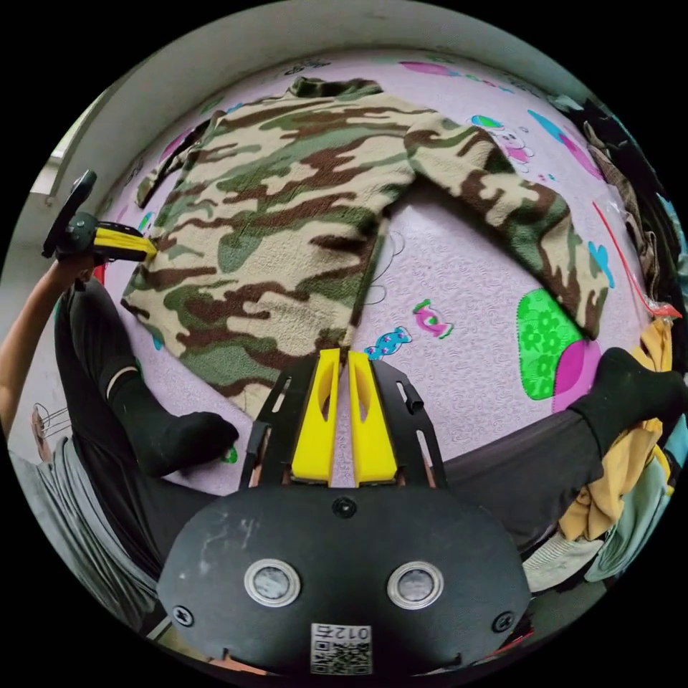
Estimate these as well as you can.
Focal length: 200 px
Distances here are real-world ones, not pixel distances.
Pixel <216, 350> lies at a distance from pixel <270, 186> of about 0.265 m.
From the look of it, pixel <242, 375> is 0.258 m from the camera.
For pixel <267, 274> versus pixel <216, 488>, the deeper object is pixel <216, 488>.
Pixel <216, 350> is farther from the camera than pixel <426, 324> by 0.045 m.
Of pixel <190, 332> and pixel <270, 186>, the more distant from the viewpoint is pixel <190, 332>.
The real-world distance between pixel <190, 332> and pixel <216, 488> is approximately 0.304 m.
